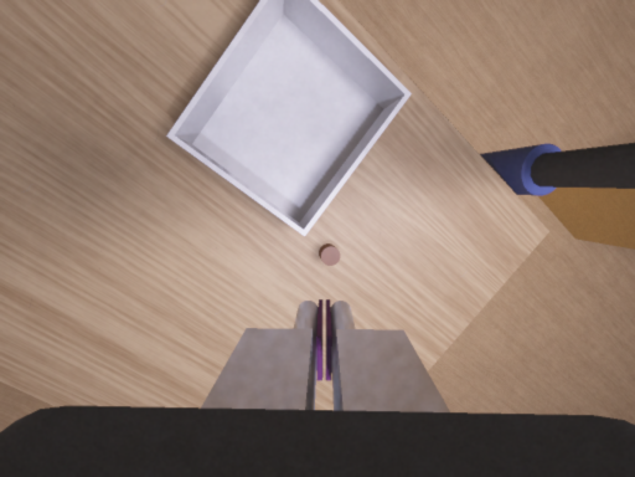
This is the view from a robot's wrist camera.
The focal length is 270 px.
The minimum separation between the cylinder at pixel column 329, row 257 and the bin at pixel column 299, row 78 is 49mm.
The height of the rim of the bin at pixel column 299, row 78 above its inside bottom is 73mm.
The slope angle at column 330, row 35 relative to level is 90°.
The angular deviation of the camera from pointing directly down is 14°.
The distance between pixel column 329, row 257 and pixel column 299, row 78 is 275mm.
